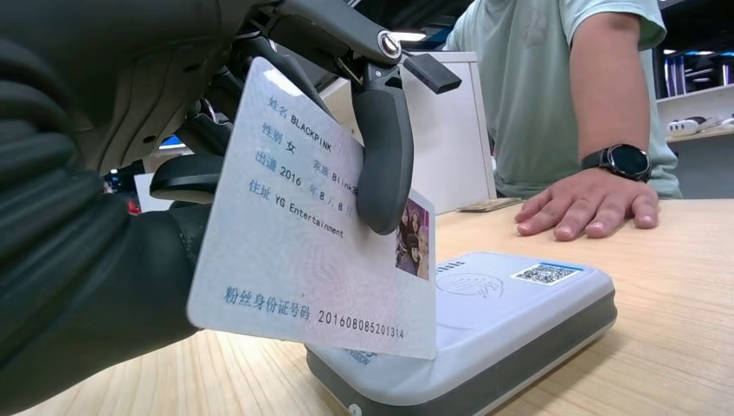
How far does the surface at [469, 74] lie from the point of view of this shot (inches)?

Depth: 22.5 in.

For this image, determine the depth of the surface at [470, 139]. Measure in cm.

Its depth is about 57.3 cm.

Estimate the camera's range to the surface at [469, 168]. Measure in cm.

The camera is 57.2 cm from the surface at [469, 168].

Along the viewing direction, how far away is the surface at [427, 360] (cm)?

Estimated at 11.5 cm.

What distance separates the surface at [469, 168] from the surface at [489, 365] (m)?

Just about 0.484 m.

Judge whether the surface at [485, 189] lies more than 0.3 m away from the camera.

yes

